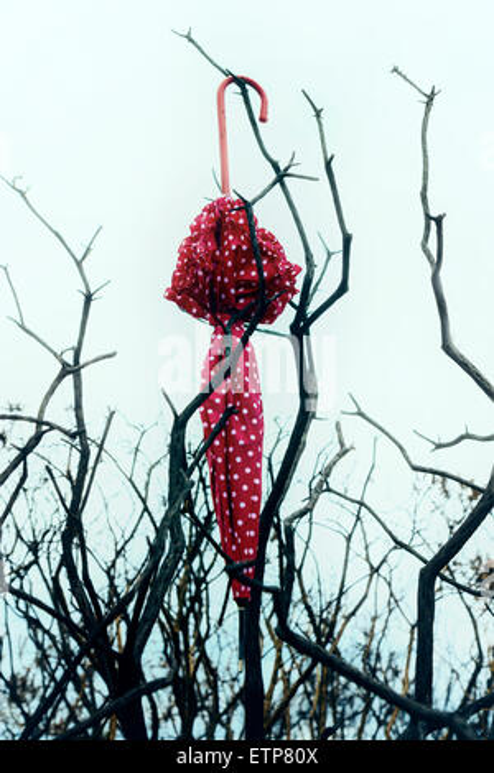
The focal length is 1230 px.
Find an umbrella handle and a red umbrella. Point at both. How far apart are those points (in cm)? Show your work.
Umbrella handle: at (223, 127), depth ≈ 187.7 cm
Red umbrella: at (229, 310), depth ≈ 185.6 cm
Difference across the image ≈ 28.1 cm
Depth difference = 187.7 − 185.6 = 2.1 cm
Distance = √(difference across the image² + depth difference²) = √(28.1² + 2.1²) = 28.2 cm
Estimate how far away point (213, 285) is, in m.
1.835
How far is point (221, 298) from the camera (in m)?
1.844
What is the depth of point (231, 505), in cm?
180.9
